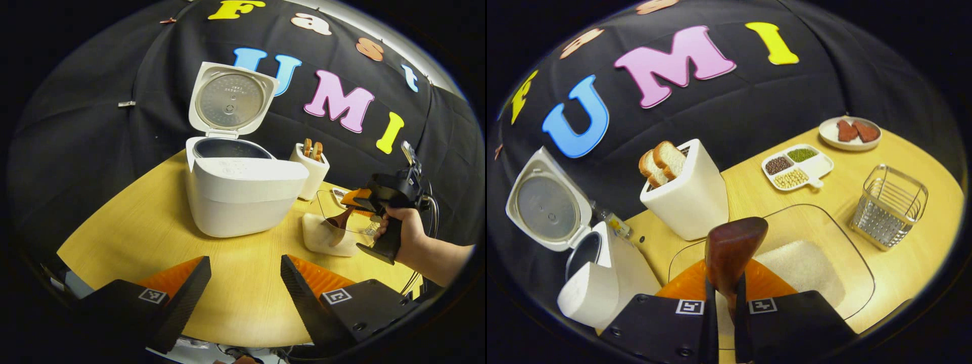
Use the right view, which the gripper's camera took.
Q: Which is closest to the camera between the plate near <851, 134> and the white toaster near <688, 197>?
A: the white toaster
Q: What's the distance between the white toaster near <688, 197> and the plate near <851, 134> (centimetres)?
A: 46.3 centimetres
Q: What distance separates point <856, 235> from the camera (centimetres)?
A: 18.0 centimetres
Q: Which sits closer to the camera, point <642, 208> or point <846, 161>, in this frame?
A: point <846, 161>
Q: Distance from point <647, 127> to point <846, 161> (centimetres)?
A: 59.2 centimetres
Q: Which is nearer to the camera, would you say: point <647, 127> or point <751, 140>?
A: point <647, 127>
